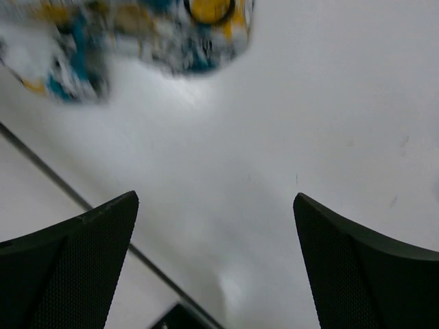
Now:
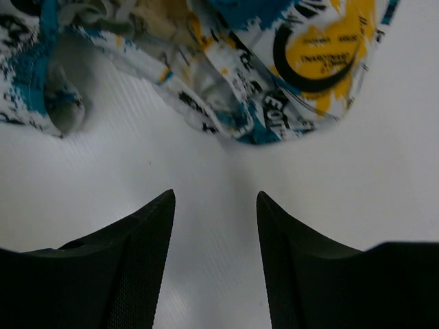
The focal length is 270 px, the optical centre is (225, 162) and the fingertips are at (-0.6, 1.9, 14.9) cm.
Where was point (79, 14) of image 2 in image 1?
[91, 33]
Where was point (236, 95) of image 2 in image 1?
[177, 43]
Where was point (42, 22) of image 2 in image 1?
[77, 42]
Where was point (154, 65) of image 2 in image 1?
[133, 47]
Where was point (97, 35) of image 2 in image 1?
[101, 40]
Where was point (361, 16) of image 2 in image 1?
out of view
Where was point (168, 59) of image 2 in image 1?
[141, 42]
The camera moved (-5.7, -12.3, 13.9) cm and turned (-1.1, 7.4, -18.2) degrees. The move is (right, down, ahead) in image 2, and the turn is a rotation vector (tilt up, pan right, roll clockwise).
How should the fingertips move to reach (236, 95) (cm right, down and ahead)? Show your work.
In image 1: (177, 43)
Lens distortion: small
Without the rotation = (177, 43) rotated by (1.1, -7.4, 18.2) degrees = (182, 19)
Shift in y = 19 − 95 = -76 px
Pixels from centre = 19 − 162 = -143 px
Depth = (focal length × move down − pixels from centre × move ahead) ÷ shift = (270 × (-12.3) − (-143) × 13.9) ÷ (-76) = (-3321 − (-1987.7)) ÷ (-76) = -1333.3 ÷ (-76) = 17.5 cm
Right of the camera = (x − centre x) × depth ÷ focal length = (236 − 225) × 17.5 ÷ 270 = 0.7 cm
Down from the camera = (y − centre y) × depth ÷ focal length = (95 − 162) × 17.5 ÷ 270 = -4.3 cm
From the fingertips = (right, down, depth) − fingertips = (0.7, -4.3, 17.5) − (-0.6, 1.9, 14.9) = (1.3, -6.2, 2.6) cm
If I closed now, would that point be between the fingertips? no
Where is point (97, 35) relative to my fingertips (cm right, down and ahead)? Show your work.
In image 1: (101, 40)
Lens distortion: small
Without the rotation = (101, 40) rotated by (1.1, -7.4, 18.2) degrees = (105, -15)
Shift in y = -15 − 35 = -50 px
Pixels from centre = -15 − 162 = -177 px
Depth = (focal length × move down − pixels from centre × move ahead) ÷ shift = (270 × (-12.3) − (-177) × 13.9) ÷ (-50) = (-3321 − (-2460.3)) ÷ (-50) = -860.7 ÷ (-50) = 17.2 cm
Right of the camera ≈ -8.3 cm
Down from the camera ≈ -8.2 cm
From the fingertips = (right, down, depth) − fingertips = (-8.3, -8.2, 17.2) − (-0.6, 1.9, 14.9) = (-7.7, -10.1, 2.3) cm
If I closed now, would that point be between the fingertips? no
